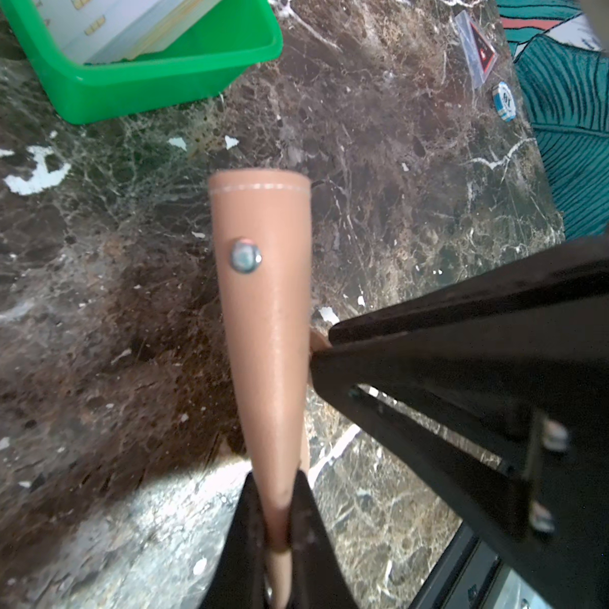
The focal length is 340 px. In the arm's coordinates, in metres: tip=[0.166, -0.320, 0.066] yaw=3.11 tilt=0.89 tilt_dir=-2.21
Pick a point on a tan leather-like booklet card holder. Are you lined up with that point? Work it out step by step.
Tan leather-like booklet card holder: at (267, 338)
Where the gripper would land, going straight down: (193, 457)
Gap right in the image ≈ -0.018 m, ignoring height (the point only appears right of the landing spot because of the viewpoint)
Gap up in the image ≈ 0.036 m
Image right, in the arm's axes = (cos(yaw), sin(yaw)) = (cos(3.11), sin(3.11)) = (-1.000, 0.032)
Image up, in the arm's axes = (-sin(yaw), cos(yaw)) = (-0.032, -1.000)
Move = gap right × image right + gap up × image up = -0.018 × (-1.000, 0.032) + 0.036 × (-0.032, -1.000) = (0.017, -0.037) m
Target = tip + move = (0.166, -0.320) + (0.017, -0.037) = (0.183, -0.357) m
Distance to move = √(0.017² + (-0.037)²) = 0.041 m
Lined up (within 0.02 m)? 0.041 ≥ 0.02, so no
